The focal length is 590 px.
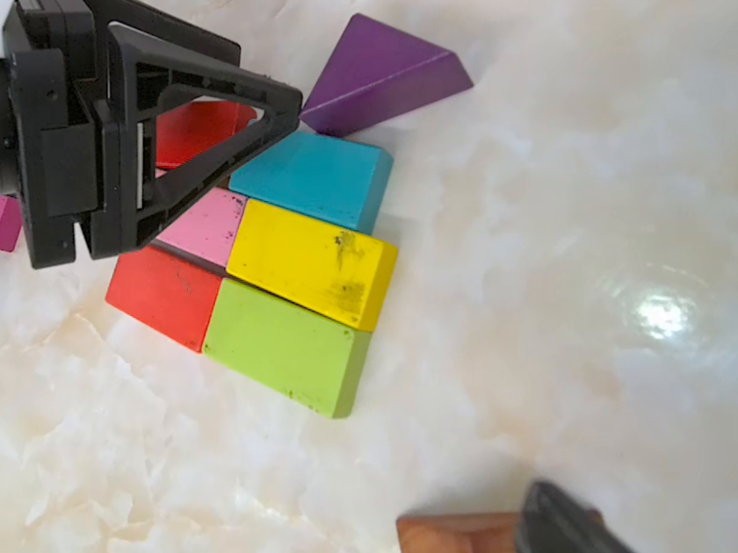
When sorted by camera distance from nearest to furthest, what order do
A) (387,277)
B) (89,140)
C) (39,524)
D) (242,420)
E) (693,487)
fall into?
(89,140) < (693,487) < (387,277) < (242,420) < (39,524)

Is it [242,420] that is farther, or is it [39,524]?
[39,524]

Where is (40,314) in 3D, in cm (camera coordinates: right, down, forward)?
(-17.6, 2.1, 29.1)

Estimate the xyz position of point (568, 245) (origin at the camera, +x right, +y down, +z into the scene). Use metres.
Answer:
(0.060, -0.011, 0.208)

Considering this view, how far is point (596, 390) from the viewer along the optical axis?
7.95 inches

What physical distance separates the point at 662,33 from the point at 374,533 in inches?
7.02

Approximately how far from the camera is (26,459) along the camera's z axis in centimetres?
28.1

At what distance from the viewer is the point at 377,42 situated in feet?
0.67

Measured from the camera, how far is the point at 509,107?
0.719 ft

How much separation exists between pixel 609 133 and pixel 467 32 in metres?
0.06

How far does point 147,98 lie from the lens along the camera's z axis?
158 mm

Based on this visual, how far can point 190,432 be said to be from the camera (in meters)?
0.25

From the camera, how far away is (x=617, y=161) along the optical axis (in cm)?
20.6

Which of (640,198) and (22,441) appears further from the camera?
(22,441)

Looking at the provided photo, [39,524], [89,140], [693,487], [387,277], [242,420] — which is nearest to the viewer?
[89,140]

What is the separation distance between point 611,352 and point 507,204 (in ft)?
0.17

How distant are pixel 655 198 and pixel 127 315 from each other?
7.89 inches

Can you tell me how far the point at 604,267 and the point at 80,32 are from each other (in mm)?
172

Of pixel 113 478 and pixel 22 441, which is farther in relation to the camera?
pixel 22 441

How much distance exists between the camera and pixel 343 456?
8.90 inches

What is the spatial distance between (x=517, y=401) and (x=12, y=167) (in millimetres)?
172

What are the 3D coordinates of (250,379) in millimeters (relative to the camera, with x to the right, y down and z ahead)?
(-50, 39, 243)

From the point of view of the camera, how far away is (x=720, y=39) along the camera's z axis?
20.0 cm
